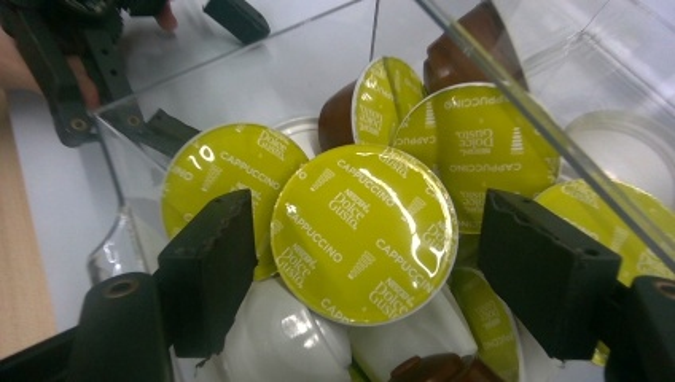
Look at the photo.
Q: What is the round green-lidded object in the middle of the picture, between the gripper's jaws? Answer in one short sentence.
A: It is a Dolce Gusto cappuccino capsule.
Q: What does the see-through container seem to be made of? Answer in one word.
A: Plastic
Q: how far point column 515, row 228 from point column 570, row 88
I need it in cm.
A: Roughly 20.6 centimeters in a straight line.
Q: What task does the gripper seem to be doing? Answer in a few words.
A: Picking up a coffee capsule
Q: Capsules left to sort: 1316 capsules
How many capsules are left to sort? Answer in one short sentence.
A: There are 1316 capsules left to sort.
